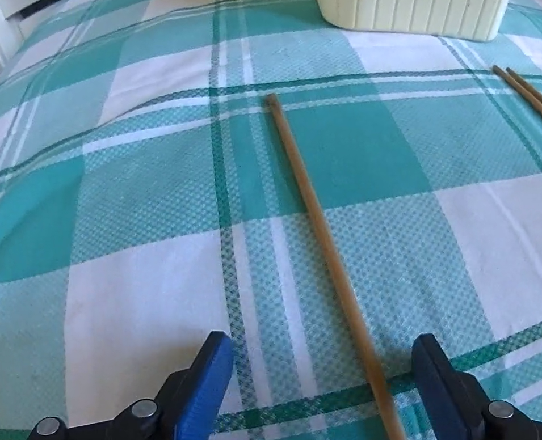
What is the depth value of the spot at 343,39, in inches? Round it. 9 in
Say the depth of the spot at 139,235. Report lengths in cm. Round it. 15 cm
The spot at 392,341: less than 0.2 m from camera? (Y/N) Y
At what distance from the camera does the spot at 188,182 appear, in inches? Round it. 7 in
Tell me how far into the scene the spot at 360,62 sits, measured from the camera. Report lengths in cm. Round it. 22 cm
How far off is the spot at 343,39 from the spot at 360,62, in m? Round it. 0.03 m
